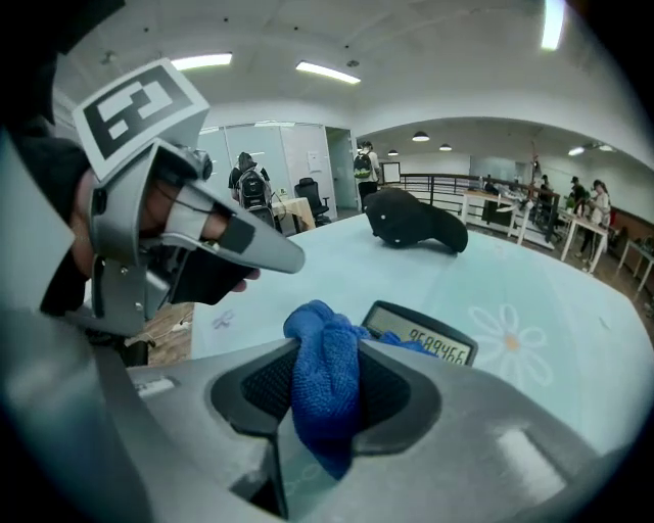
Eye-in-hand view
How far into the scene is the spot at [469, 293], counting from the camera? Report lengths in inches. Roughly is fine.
Around 8 inches
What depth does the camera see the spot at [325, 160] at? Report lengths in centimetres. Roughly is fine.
Around 331 centimetres
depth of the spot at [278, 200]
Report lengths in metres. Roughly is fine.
Around 2.87 metres
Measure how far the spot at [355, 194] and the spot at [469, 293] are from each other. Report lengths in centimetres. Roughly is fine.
Around 475 centimetres
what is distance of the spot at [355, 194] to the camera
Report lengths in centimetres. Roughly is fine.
Around 441 centimetres
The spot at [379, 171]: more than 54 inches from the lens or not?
Yes
